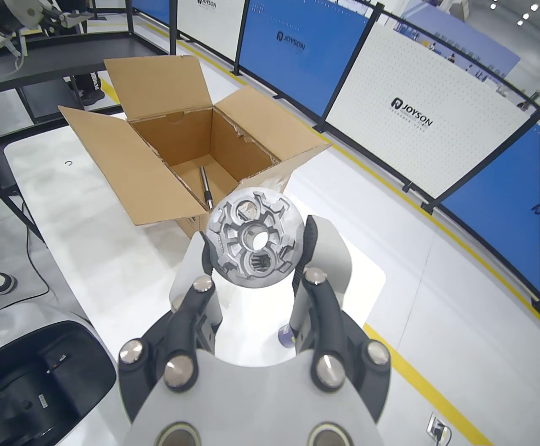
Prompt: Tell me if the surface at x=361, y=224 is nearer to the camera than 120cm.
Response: nope

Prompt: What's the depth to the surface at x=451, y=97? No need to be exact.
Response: ~156cm

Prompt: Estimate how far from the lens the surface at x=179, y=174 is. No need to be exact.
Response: ~58cm

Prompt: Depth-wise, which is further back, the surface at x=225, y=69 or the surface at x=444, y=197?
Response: the surface at x=225, y=69

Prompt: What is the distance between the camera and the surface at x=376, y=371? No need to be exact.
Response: ~6cm

